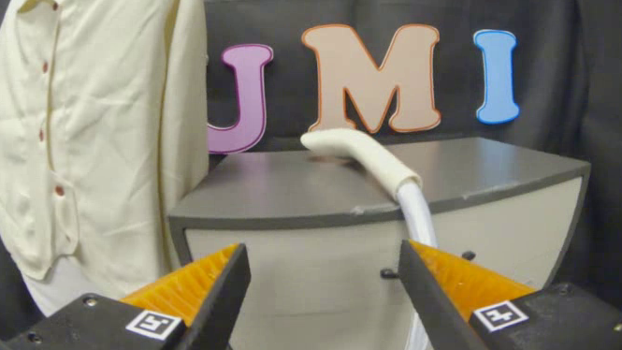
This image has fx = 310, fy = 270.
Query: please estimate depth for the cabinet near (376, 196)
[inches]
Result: 12.7 inches
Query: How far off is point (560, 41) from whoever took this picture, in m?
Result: 0.643 metres
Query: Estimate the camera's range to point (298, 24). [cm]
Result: 64.1 centimetres
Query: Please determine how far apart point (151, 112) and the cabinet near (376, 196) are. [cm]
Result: 26.7 centimetres
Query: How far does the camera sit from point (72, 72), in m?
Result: 0.278 metres
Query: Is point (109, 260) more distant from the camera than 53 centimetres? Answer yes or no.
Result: no
